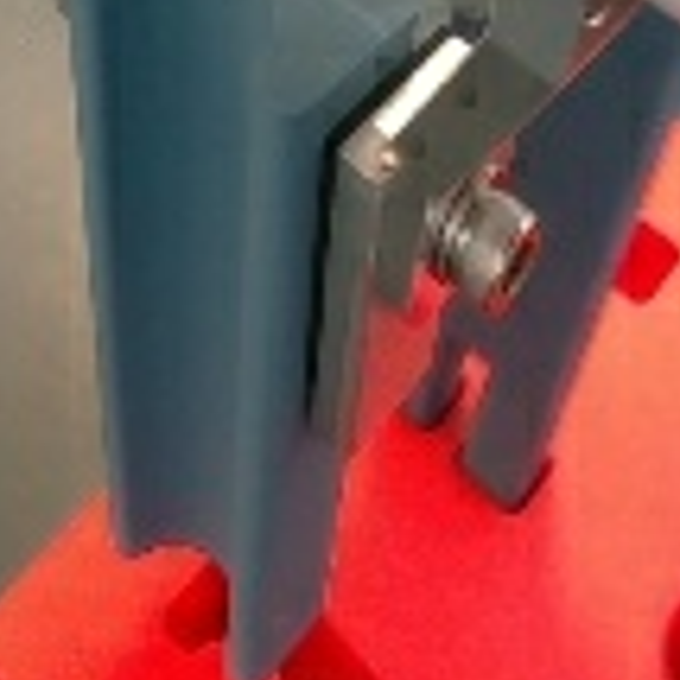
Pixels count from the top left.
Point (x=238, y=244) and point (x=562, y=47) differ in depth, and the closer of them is point (x=562, y=47).
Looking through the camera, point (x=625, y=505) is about 237 mm away.
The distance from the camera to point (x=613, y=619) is 221 mm.
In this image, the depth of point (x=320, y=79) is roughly 115 mm.
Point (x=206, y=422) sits 169 mm from the camera.
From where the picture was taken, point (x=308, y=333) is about 136 mm away.
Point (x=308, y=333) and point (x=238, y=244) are 17 mm apart.
